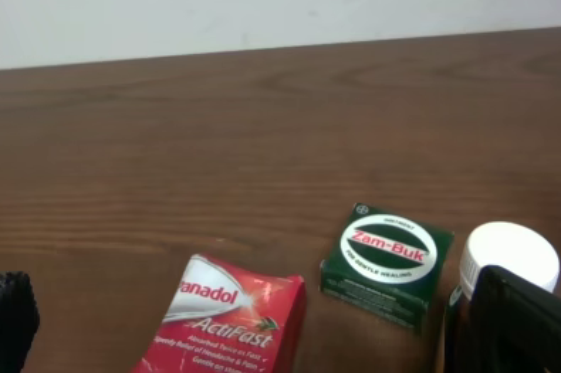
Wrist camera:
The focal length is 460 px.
If you extend the line from the white cap at x=504, y=244 through the red Panadol packet at x=227, y=333 beyond the red Panadol packet at x=227, y=333, does it keep heading right or left horizontally? Format: JSON
Answer: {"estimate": "left"}
To come at the white cap at x=504, y=244 from its side facing away from the gripper, should you approach it from its right or left, in the camera's view? Format: JSON
Answer: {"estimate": "right"}
If the photo is rotated 90 degrees clockwise, which ends up farther right: the red Panadol packet at x=227, y=333 or the white cap at x=504, y=244? Format: JSON
Answer: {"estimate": "the white cap"}
